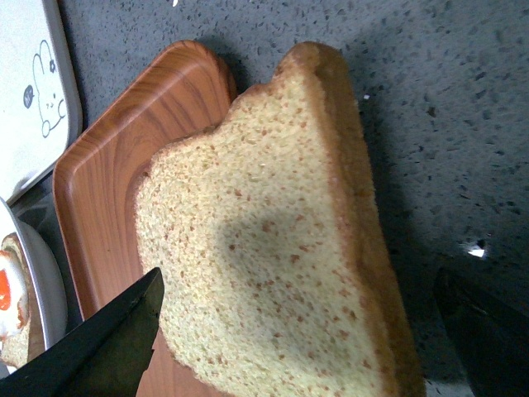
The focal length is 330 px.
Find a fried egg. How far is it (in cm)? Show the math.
Pixel: (13, 291)
Edge pixels: (14, 254), (14, 335)
Apparent size = 335 - 254 = 81 px
Real size: about 8.0 cm
Depth = focal length * real size / apparent size = 330 * 8.0 / 81 = 32.6 cm
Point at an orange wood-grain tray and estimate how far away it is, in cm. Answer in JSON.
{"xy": [184, 93], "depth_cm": 16.4}
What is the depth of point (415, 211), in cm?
10.5
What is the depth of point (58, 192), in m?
0.271
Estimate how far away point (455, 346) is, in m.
0.092
